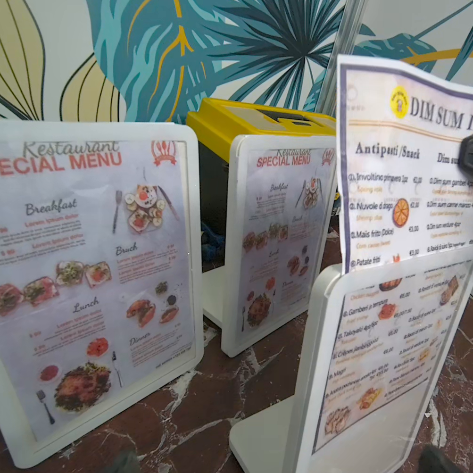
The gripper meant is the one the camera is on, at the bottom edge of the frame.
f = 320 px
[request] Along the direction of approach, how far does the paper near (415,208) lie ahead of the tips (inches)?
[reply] 4.1 inches from the fingertips.
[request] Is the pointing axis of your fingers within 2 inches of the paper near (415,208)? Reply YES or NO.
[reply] NO
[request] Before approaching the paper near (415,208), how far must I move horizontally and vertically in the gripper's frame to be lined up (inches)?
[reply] It's 2.9 inches right and 1.7 inches up.
